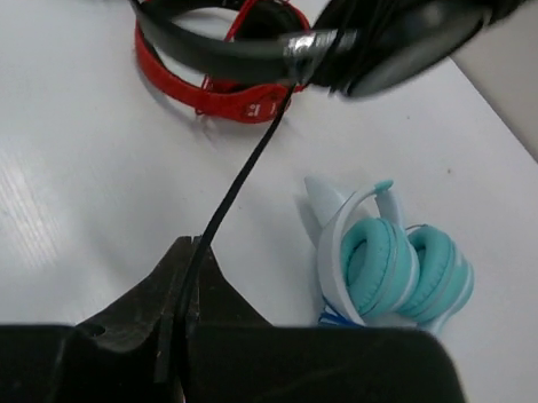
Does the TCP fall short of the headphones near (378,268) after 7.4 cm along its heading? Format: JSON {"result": true}
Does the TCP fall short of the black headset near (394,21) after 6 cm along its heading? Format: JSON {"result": true}
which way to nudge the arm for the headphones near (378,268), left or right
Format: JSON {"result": "right"}
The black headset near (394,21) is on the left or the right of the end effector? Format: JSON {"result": "right"}
